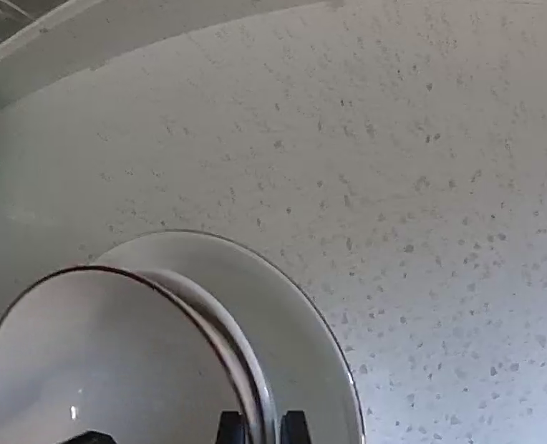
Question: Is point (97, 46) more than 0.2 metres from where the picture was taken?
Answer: Yes

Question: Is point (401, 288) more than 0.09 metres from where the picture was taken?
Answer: Yes

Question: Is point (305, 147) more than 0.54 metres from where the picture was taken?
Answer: No

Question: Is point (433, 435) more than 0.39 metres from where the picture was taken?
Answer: No

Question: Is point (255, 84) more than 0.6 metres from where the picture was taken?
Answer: No

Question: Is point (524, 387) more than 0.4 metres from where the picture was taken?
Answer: No

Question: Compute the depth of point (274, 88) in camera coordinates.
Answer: 0.261 metres

